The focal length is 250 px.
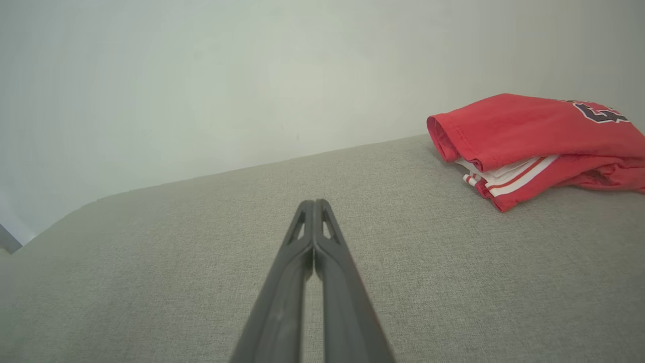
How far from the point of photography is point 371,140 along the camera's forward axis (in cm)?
64.8

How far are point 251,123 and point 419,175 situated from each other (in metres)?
0.477

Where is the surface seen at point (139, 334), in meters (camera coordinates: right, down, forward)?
(-0.174, 0.128, 0.229)

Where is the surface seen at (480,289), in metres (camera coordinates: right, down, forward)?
(0.125, 0.071, 0.194)

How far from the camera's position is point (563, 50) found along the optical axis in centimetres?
51.0

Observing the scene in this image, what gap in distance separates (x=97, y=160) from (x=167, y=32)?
1.531 ft

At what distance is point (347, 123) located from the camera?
0.632 meters

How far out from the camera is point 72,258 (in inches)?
13.98

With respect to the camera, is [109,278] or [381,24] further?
[381,24]

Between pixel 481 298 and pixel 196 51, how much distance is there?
2.338 ft

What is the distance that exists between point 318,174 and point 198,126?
1.470 ft

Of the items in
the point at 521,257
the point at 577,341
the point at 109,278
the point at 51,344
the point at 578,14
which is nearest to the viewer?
the point at 577,341

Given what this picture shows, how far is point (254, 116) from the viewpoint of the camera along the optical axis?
0.641 meters

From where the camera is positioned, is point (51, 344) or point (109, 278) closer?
point (51, 344)

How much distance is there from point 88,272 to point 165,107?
48.7 cm

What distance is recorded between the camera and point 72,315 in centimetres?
26.4

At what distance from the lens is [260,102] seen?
0.621m

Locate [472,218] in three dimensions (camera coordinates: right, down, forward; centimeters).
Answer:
(15.5, 1.8, 25.2)

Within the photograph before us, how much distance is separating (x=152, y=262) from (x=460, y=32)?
0.701 m

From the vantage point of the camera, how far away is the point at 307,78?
23.08 inches

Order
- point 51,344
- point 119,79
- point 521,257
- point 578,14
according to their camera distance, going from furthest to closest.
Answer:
point 119,79 > point 578,14 > point 51,344 > point 521,257

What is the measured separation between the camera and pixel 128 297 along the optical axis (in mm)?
265

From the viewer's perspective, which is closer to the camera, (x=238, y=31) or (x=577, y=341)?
(x=577, y=341)
